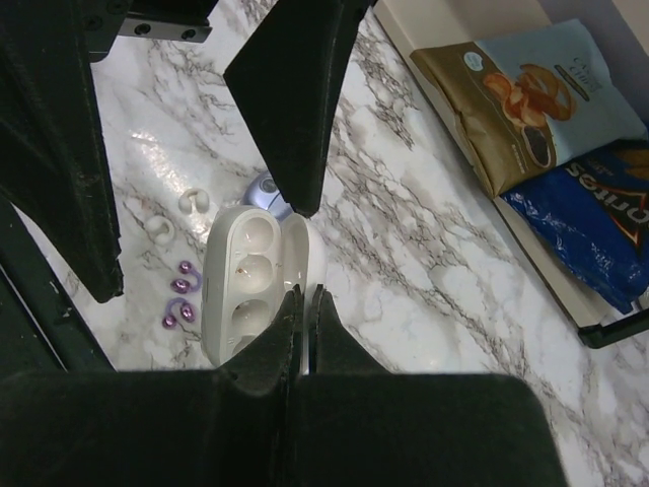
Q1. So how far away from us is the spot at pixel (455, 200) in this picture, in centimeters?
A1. 47.2

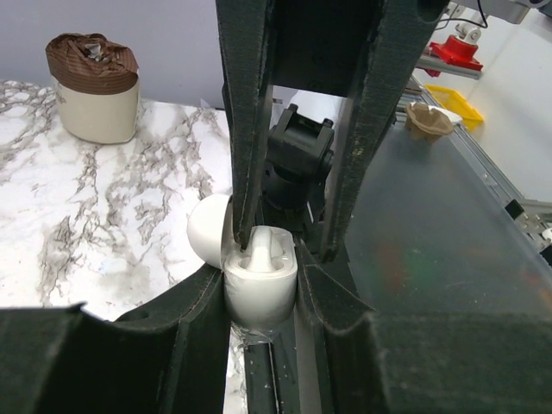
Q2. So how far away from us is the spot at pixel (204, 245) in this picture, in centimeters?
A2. 10.6

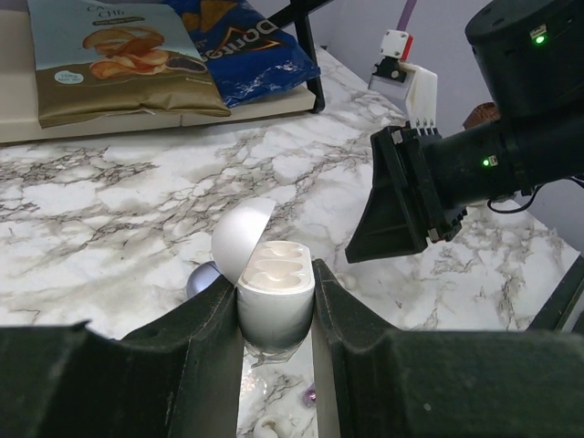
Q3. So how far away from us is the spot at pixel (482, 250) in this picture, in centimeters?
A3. 49.9

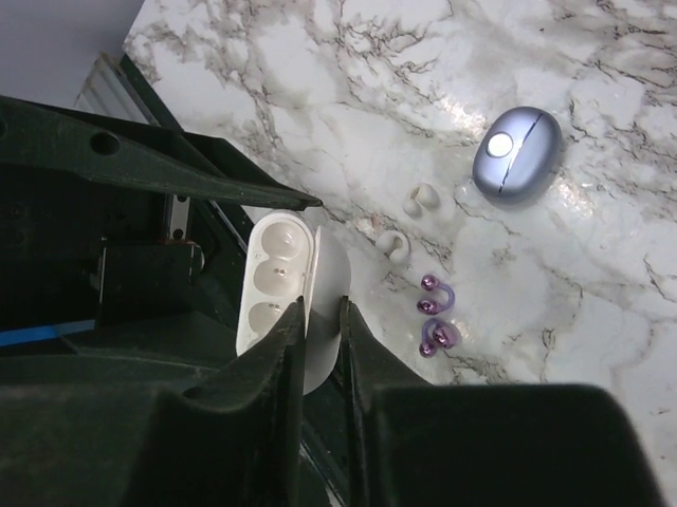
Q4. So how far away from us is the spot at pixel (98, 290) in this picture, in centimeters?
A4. 19.4

